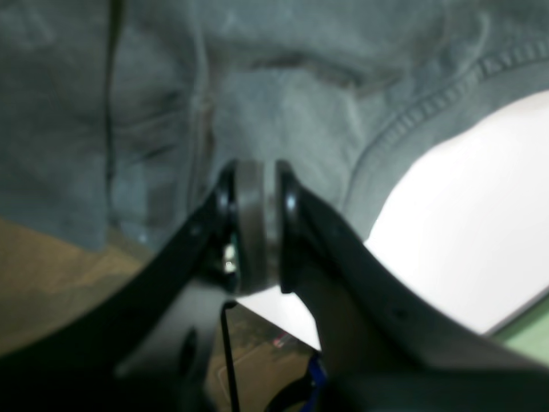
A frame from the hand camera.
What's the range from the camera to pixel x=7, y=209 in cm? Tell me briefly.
Pixel x=7, y=209 is at a depth of 10.8cm.
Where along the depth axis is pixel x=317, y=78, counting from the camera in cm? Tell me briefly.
The range from the camera to pixel x=317, y=78 is 11.7cm.
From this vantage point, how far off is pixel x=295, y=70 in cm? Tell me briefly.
Seen from the camera, pixel x=295, y=70 lies at a depth of 11.4cm.
